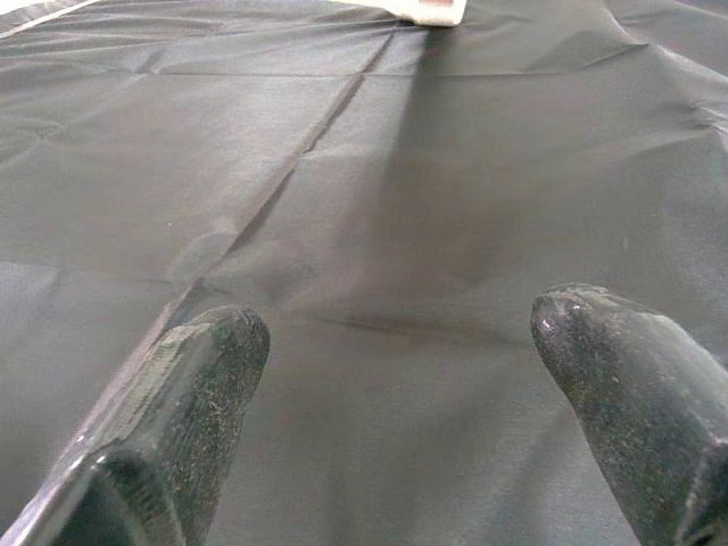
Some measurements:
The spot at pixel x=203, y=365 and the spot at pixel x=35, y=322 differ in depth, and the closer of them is the spot at pixel x=203, y=365.
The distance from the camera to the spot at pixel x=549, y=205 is 21.7 cm.
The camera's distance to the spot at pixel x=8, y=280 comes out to 20.3 cm.
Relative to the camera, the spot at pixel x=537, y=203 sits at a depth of 21.9 cm.
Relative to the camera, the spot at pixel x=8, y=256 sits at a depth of 22.2 cm.
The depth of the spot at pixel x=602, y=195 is 21.4 cm.
